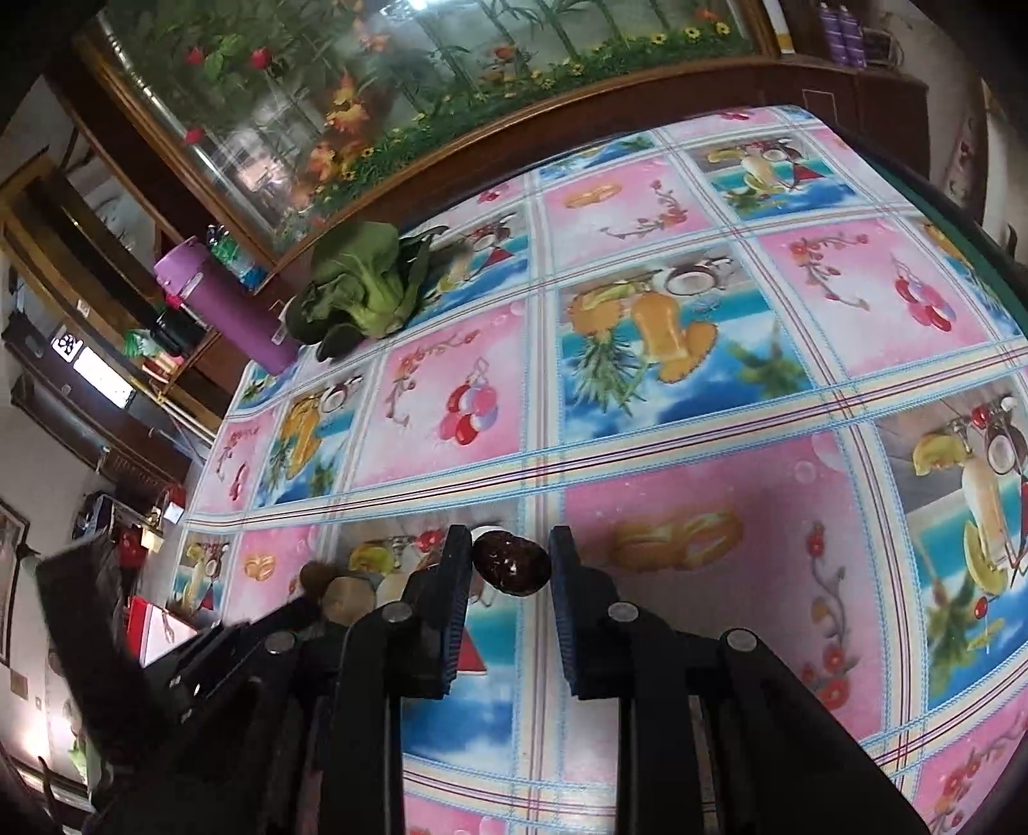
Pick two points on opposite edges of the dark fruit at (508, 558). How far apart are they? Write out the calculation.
Actual size ≈ 1.8 cm
Edge pixels: (495, 589), (519, 535)
Size in the image = √((519 − 495)² + (589 − 535)²) = 59 px
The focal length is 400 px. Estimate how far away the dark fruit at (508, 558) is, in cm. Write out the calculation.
Depth = focal length × actual size / size in the image = 400 × 1.8 / 59 = 12.2 cm
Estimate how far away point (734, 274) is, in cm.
19.2
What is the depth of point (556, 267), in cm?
27.0
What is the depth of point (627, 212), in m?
0.270
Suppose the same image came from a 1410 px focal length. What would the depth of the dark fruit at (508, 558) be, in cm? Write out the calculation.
Depth = focal length × actual size / size in the image = 1410 × 1.8 / 59 = 43.0 cm
